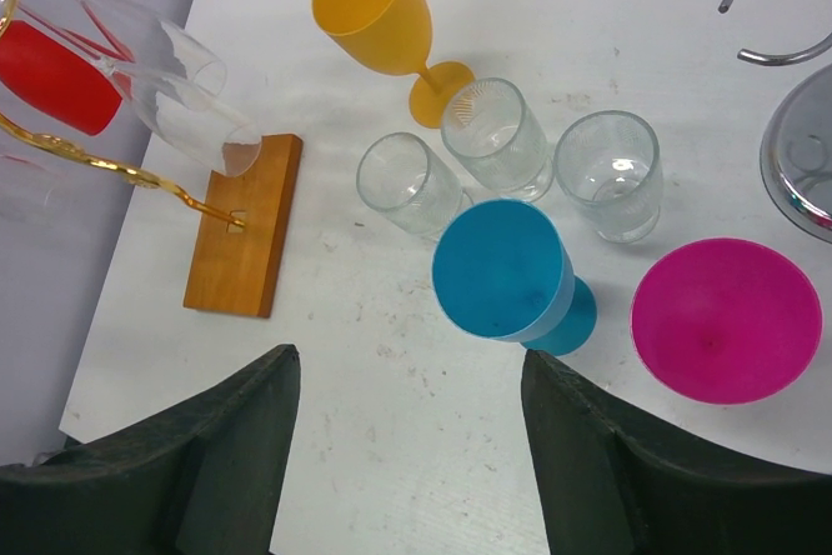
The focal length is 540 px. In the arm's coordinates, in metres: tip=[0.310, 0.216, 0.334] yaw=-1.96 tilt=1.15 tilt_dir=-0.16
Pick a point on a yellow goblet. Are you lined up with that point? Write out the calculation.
Yellow goblet: at (374, 20)
Spot straight below the gripper: (597, 394)
Offset right in the picture ≈ -0.116 m
Offset up in the picture ≈ 0.269 m
Picture right, in the arm's axes = (cos(yaw), sin(yaw)) = (cos(-1.96), sin(-1.96)) = (-0.379, -0.925)
Picture up, in the arm's axes = (-sin(yaw), cos(yaw)) = (0.925, -0.379)
Move = offset right × picture right + offset up × picture up = -0.116 × (-0.379, -0.925) + 0.269 × (0.925, -0.379) = (0.293, 0.005) m
New position = tip + move = (0.310, 0.216) + (0.293, 0.005) = (0.603, 0.221) m
Length of the move = √(0.293² + 0.005²) = 0.293 m
Lined up (within 0.02 m)? 0.293 ≥ 0.02, so no
